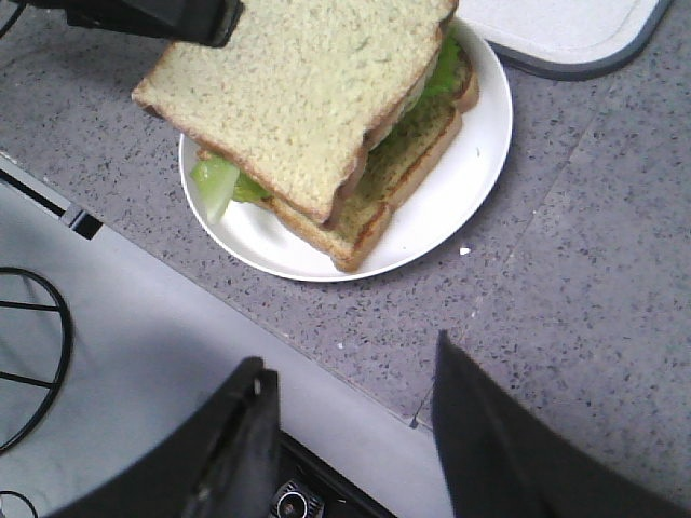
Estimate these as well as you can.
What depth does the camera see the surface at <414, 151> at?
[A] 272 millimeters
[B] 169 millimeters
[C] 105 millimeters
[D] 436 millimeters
A
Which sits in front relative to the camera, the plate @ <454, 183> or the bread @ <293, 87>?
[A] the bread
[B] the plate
A
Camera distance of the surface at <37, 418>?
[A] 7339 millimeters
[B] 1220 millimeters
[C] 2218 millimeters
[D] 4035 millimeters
B
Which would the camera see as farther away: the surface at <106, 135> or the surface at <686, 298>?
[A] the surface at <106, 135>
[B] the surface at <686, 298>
A
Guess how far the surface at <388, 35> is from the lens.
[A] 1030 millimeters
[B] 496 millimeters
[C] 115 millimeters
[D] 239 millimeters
D
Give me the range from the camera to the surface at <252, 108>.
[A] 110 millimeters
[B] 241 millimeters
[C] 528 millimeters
B
